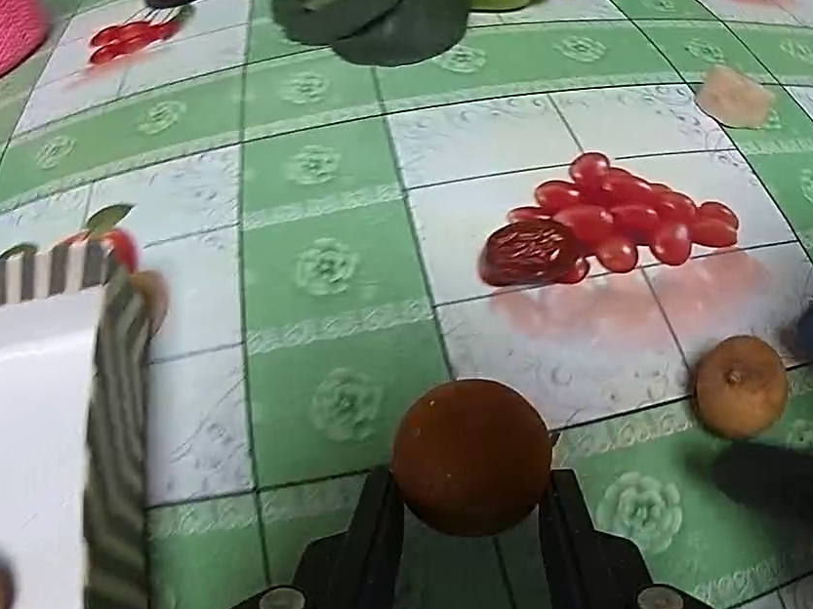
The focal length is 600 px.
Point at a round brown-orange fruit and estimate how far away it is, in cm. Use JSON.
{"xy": [471, 458], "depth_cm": 10.6}
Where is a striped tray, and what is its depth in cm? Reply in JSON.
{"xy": [112, 397], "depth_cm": 13.2}
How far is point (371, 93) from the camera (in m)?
0.234
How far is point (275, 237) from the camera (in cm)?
19.2
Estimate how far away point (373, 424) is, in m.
0.159
